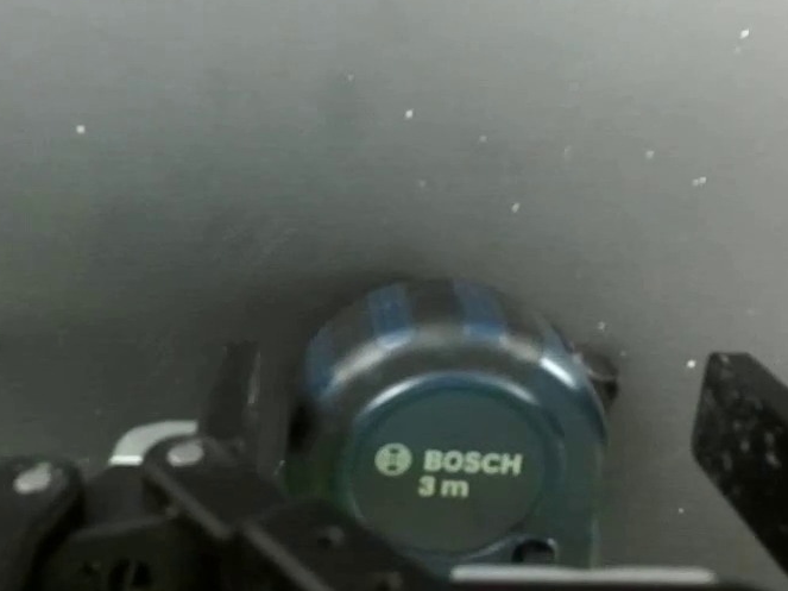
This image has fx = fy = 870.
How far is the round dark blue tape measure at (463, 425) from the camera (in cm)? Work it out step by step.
True size ≈ 5.7 cm
Opposite edges: (294, 404), (605, 443)
Apparent size = sqrt((605 - 294)^2 + (443 - 404)^2) = 313 px
Distance = focal length * true size / apparent size = 870 * 5.7 / 313 = 15.8 cm
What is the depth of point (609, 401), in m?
0.188
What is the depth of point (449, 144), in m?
0.176
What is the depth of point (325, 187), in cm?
17.8
